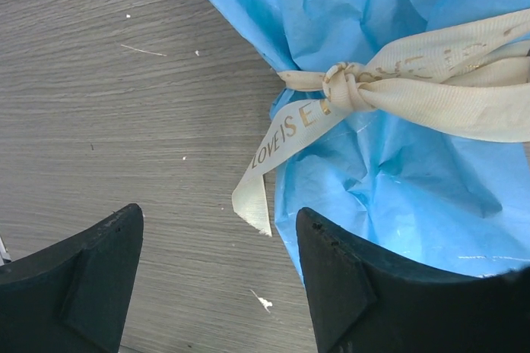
Question: Sideways move to line up with the blue paper at pixel (426, 190), please.
[A] right 88 mm
[B] left 88 mm
Answer: [A] right 88 mm

